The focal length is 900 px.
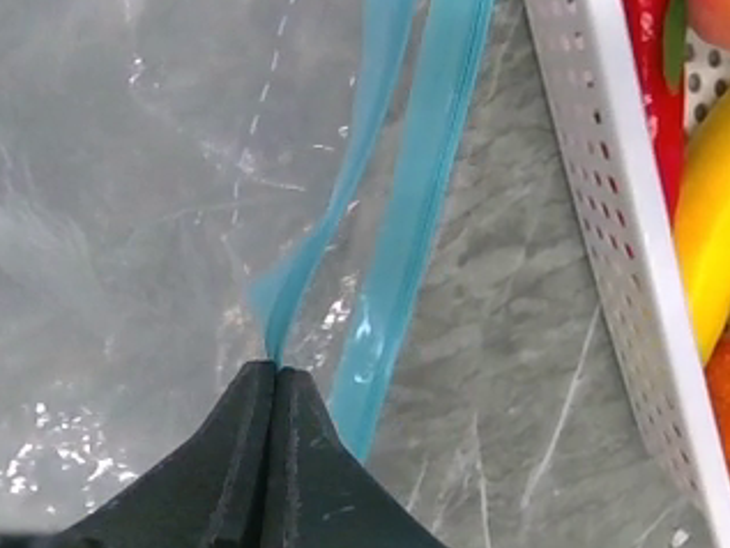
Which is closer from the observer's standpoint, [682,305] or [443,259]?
[682,305]

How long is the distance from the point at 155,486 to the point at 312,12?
23.5 centimetres

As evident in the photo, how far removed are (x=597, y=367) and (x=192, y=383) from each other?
16.3 cm

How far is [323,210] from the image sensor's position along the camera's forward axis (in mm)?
316

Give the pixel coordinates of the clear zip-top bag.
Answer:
(90, 65)

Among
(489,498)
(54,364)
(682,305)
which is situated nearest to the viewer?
(682,305)

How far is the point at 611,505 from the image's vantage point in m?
0.39

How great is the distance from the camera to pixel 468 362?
13.70 inches

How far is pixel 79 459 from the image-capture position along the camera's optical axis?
30.9 cm

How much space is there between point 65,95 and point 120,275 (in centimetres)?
6.1

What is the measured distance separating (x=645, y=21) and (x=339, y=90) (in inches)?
4.08

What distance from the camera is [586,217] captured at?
1.078 feet

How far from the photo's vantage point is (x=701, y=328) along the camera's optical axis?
330 millimetres

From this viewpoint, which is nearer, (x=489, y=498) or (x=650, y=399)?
(x=650, y=399)

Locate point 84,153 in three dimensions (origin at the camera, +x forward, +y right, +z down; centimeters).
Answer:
(28.7, -9.1, -3.9)

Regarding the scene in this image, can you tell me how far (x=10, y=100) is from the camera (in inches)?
10.90

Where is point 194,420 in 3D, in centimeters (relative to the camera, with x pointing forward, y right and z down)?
(31.9, -6.1, 5.2)

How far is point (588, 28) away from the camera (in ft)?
0.80
